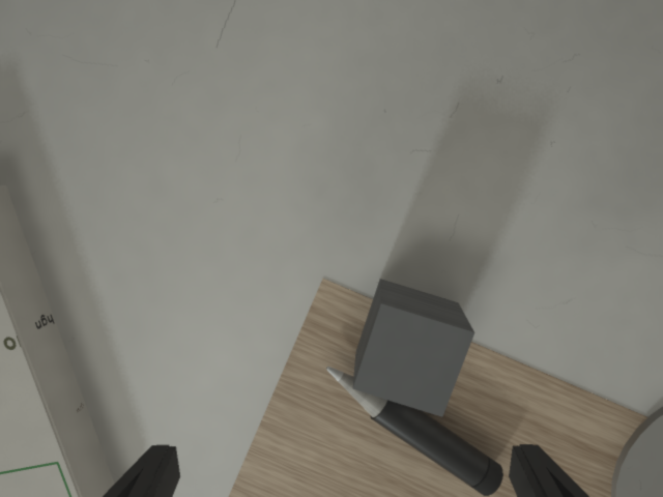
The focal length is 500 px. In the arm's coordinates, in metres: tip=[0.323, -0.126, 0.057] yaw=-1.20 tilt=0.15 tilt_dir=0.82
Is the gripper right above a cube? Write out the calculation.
Cube: at (411, 348)
Going straight down, the gripper lands at: (354, 339)
Offset right in the image ≈ 0.023 m
Offset up in the image ≈ 0.012 m
Image right, in the arm's axes = (cos(yaw), sin(yaw)) = (cos(-1.20), sin(-1.20)) = (0.362, -0.932)
Image up, in the arm's axes = (-sin(yaw), cos(yaw)) = (0.932, 0.362)
Move = offset right × image right + offset up × image up = 0.023 × (0.362, -0.932) + 0.012 × (0.932, 0.362) = (0.020, -0.017) m
Target = tip + move = (0.323, -0.126) + (0.020, -0.017) = (0.343, -0.143) m
Distance to move = √(0.020² + (-0.017)²) = 0.026 m
Lined up (within 0.02 m)? 0.026 ≥ 0.02, so no
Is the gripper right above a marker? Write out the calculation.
Marker: at (429, 438)
Going straight down, the gripper lands at: (354, 339)
Offset right in the image ≈ 0.032 m
Offset up in the image ≈ -0.037 m
Image right, in the arm's axes = (cos(yaw), sin(yaw)) = (cos(-1.20), sin(-1.20)) = (0.362, -0.932)
Image up, in the arm's axes = (-sin(yaw), cos(yaw)) = (0.932, 0.362)
Move = offset right × image right + offset up × image up = 0.032 × (0.362, -0.932) + (-0.037) × (0.932, 0.362) = (-0.023, -0.043) m
Target = tip + move = (0.323, -0.126) + (-0.023, -0.043) = (0.300, -0.169) m
Distance to move = √((-0.023)² + (-0.043)²) = 0.049 m
Lined up (within 0.02 m)? 0.049 ≥ 0.02, so no
